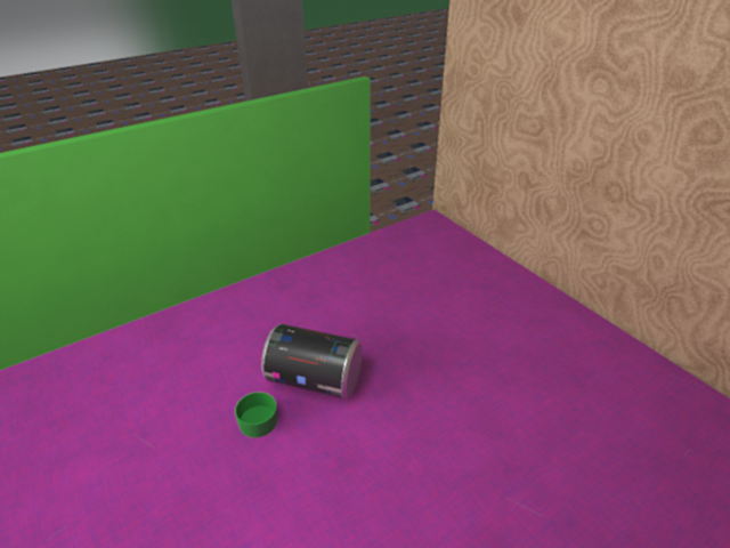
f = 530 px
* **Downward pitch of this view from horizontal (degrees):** 37
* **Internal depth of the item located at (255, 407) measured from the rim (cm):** 2.3
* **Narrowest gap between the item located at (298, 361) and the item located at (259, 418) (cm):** 2.1
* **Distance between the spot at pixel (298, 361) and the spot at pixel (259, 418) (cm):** 8.5
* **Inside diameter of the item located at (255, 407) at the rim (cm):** 4.6
